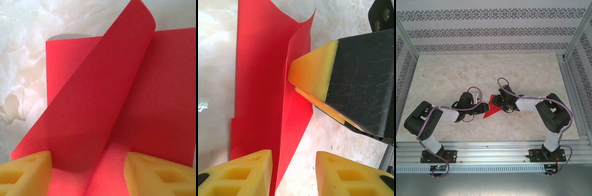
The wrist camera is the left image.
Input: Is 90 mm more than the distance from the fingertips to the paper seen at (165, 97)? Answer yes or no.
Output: Yes.
